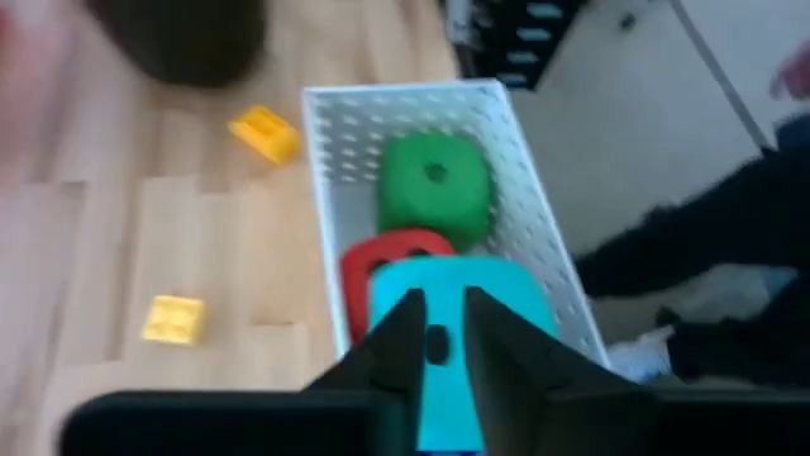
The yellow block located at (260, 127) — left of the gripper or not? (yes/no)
yes
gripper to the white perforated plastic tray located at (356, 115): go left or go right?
left
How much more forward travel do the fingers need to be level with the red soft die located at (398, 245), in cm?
around 15.3 centimetres
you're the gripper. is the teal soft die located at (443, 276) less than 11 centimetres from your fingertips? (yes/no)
yes
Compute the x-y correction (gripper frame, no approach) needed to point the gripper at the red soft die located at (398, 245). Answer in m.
left by 0.018 metres / down by 0.045 metres
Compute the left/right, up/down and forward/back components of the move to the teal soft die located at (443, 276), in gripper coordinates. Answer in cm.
right by 0.5 centimetres / down by 2.3 centimetres / forward by 6.4 centimetres
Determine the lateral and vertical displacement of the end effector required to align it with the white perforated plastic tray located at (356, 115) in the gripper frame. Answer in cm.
left by 4.9 centimetres / up by 3.3 centimetres
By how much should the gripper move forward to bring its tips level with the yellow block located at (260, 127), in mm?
around 286 millimetres
